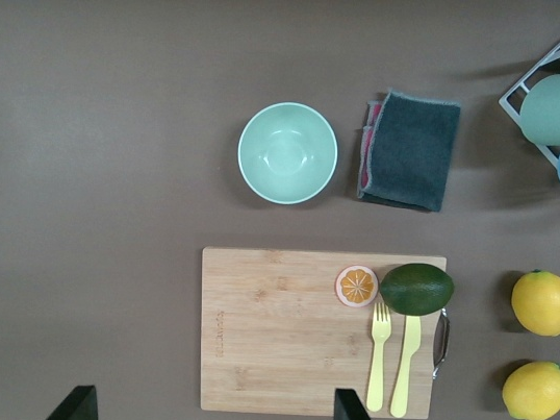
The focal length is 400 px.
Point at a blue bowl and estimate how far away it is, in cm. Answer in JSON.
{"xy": [288, 151], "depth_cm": 51.9}
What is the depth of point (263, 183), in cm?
51.6
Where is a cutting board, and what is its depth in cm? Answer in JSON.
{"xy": [281, 341], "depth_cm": 56.1}
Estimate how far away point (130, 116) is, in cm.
53.7
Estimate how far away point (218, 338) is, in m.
0.565
